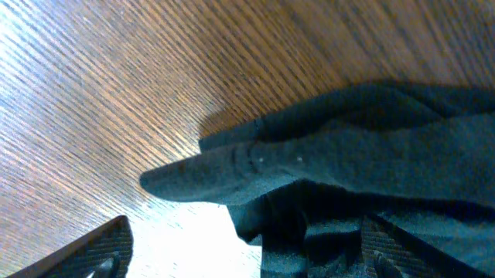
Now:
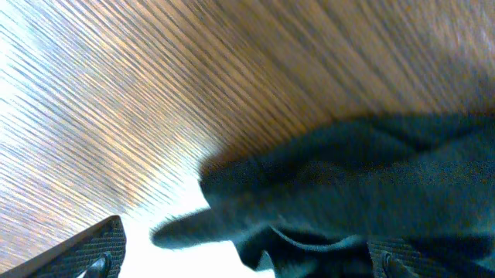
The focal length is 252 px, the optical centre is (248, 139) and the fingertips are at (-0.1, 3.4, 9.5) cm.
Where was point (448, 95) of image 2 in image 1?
[479, 68]
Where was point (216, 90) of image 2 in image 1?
[225, 44]
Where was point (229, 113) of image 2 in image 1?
[237, 72]
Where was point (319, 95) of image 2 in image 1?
[338, 58]
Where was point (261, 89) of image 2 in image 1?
[274, 46]
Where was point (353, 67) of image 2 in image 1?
[377, 27]
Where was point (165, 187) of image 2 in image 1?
[165, 153]
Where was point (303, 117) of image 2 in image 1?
[317, 82]
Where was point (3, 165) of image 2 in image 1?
out of view
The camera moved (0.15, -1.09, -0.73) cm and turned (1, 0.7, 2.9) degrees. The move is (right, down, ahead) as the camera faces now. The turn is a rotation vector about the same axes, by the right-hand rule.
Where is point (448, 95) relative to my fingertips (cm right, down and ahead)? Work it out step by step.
Match in image 1: (479, 68)
Lens distortion: small
With the camera's turn undone = (479, 68) rotated by (-1, -0.7, -2.9) degrees = (469, 62)
Disparity in y = 62 - 95 = -33 px
Pixels from centre = 62 - 139 = -77 px
Depth = (focal length * move down - pixels from centre * move ahead) / disparity = (252 * (-1.09) - (-77) * (-0.73)) / (-33) = (-274.68 - 56.21) / (-33) = -330.89 / (-33) = 10.0 cm
Right of the camera = (x - centre x) * depth / focal length = (448 - 248) * 10.0 / 252 = 7.9 cm
Down from the camera = (y - centre y) * depth / focal length = (95 - 139) * 10.0 / 252 = -1.7 cm
Offset = (right, down, depth) - fingertips = (7.9, -1.7, 10.0) - (-0.1, 3.4, 9.5) = (8.0, -5.1, 0.5) cm
Is that point where the fingertips would close? no
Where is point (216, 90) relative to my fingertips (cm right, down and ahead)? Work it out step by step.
Match in image 1: (225, 44)
Lens distortion: small
With the camera's turn undone = (225, 44) rotated by (-1, -0.7, -2.9) degrees = (217, 50)
Disparity in y = 50 - 90 = -40 px
Pixels from centre = 50 - 139 = -89 px
Depth = (focal length * move down - pixels from centre * move ahead) / disparity = (252 * (-1.09) - (-89) * (-0.73)) / (-40) = (-274.68 - 64.97) / (-40) = -339.65 / (-40) = 8.5 cm
Right of the camera = (x - centre x) * depth / focal length = (216 - 248) * 8.5 / 252 = -1.1 cm
Down from the camera = (y - centre y) * depth / focal length = (90 - 139) * 8.5 / 252 = -1.7 cm
Offset = (right, down, depth) - fingertips = (-1.1, -1.7, 8.5) - (-0.1, 3.4, 9.5) = (-1.0, -5.1, -1.0) cm
Is that point where the fingertips would close? no
